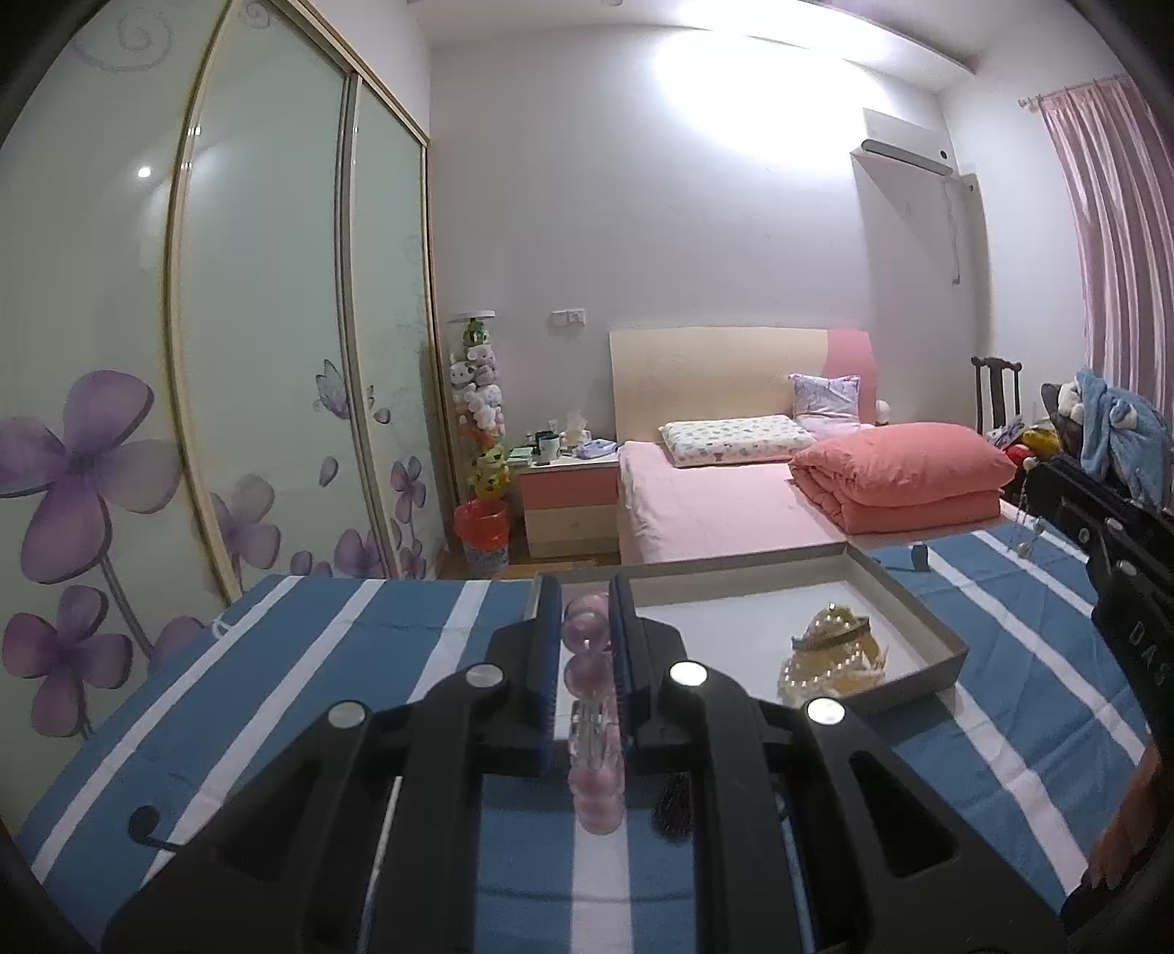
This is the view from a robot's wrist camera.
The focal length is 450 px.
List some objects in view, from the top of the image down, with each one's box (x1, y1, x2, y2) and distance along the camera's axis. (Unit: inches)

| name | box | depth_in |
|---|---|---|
| white patterned pillow | [790, 374, 861, 421] | 79.0 |
| white patterned pillow | [660, 415, 815, 467] | 70.9 |
| folded pink quilt | [791, 422, 1016, 534] | 40.0 |
| pink bed | [619, 441, 962, 564] | 55.0 |
| nightstand | [514, 454, 619, 558] | 79.1 |
| red trash bin | [454, 500, 509, 577] | 76.1 |
| white shallow box | [555, 542, 968, 738] | 14.5 |
| dark tassel | [651, 773, 693, 844] | 7.3 |

